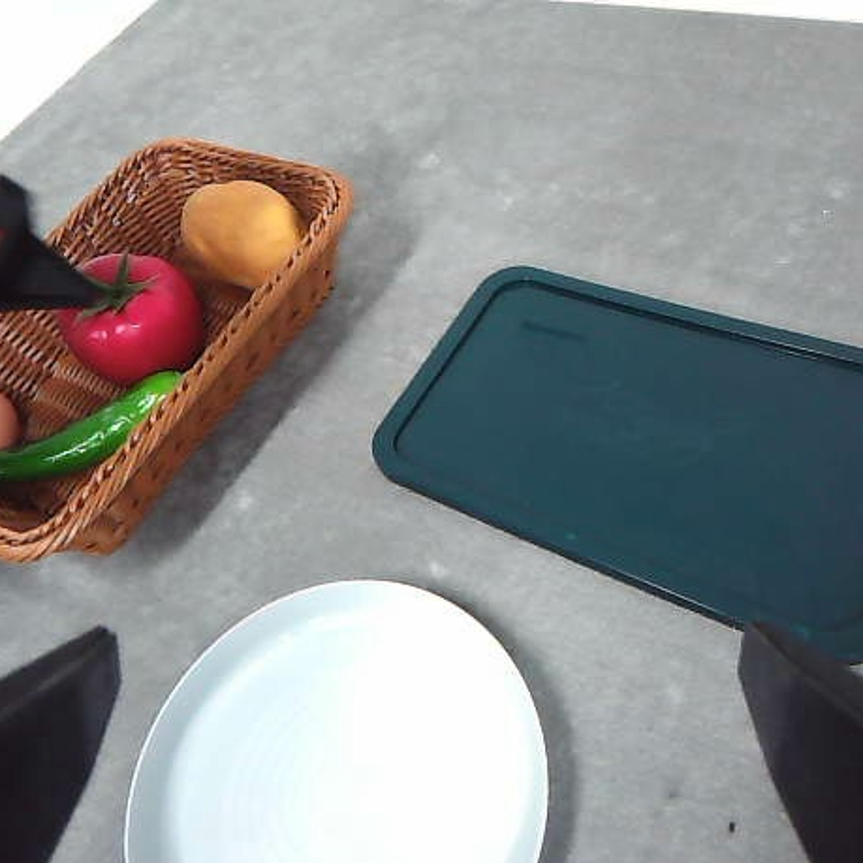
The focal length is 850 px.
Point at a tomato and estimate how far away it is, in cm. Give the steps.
Position in the image: (140, 329)
Opposite edges: (63, 334), (197, 297)
Apparent size = √((197 - 63)² + (334 - 297)²) = 139 px
True size ≈ 7.8 cm
Depth = focal length × true size / apparent size = 850 × 7.8 / 139 = 47.7 cm
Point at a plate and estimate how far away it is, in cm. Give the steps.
Position in the image: (345, 753)
Opposite edges: (145, 741), (542, 741)
Apparent size = 542 - 145 = 397 px
True size ≈ 18.0 cm
Depth = focal length × true size / apparent size = 850 × 18.0 / 397 = 38.5 cm
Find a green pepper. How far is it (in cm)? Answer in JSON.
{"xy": [94, 437], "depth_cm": 48.0}
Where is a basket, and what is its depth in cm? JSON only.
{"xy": [14, 356], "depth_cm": 54.8}
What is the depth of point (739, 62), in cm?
58.5
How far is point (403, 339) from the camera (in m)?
0.518
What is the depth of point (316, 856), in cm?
35.6
